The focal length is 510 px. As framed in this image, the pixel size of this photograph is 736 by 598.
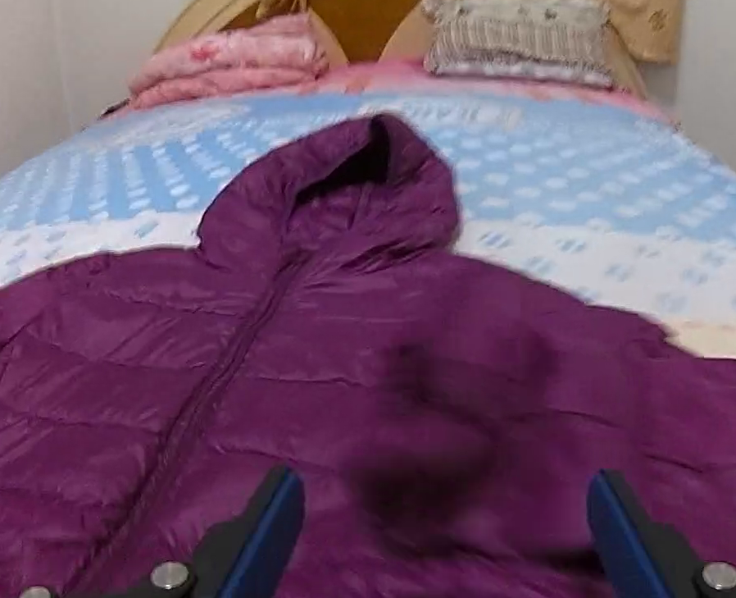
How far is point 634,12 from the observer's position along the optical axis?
1.34 meters

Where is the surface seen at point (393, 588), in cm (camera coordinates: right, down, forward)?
(0.6, 9.6, 14.8)

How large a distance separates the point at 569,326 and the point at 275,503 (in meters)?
0.23

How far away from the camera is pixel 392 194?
18.80 inches

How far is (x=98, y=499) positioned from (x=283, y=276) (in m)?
0.21

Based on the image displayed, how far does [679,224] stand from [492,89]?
2.638 ft

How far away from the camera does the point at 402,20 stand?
5.070ft

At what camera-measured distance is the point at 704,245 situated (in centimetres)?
41.3

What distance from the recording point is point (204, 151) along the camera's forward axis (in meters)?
0.77

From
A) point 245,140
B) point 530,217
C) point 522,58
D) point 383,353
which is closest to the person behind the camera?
point 383,353

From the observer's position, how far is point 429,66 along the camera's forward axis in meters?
1.37

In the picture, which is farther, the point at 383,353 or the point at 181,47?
the point at 181,47

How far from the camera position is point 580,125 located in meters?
0.83

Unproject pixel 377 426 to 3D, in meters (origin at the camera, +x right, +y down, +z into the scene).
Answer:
(0.004, 0.058, 0.226)

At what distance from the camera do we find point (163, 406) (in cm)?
25.4

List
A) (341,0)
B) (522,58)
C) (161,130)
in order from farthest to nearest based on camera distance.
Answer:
(341,0)
(522,58)
(161,130)

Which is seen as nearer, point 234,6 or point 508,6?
point 508,6

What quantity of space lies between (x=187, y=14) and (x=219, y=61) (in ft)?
2.12

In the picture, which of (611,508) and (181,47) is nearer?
(611,508)

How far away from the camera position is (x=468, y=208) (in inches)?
19.64

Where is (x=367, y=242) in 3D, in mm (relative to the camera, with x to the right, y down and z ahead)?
(-1, -43, 380)

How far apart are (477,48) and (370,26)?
457 mm

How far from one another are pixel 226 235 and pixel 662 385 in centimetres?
34.3
